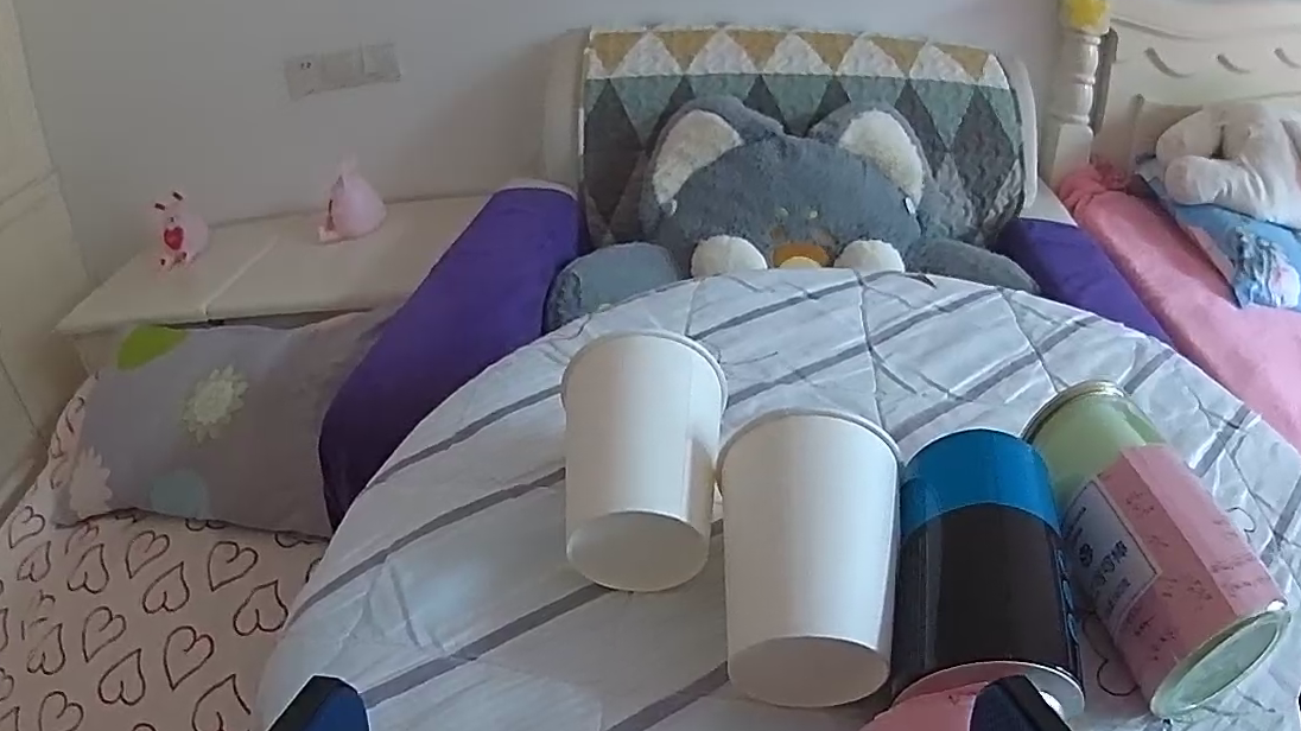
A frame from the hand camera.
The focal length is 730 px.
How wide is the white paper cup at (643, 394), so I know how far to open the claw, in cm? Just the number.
5.5

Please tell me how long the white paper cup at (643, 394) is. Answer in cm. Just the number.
10.3

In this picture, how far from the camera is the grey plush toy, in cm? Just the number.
88.6

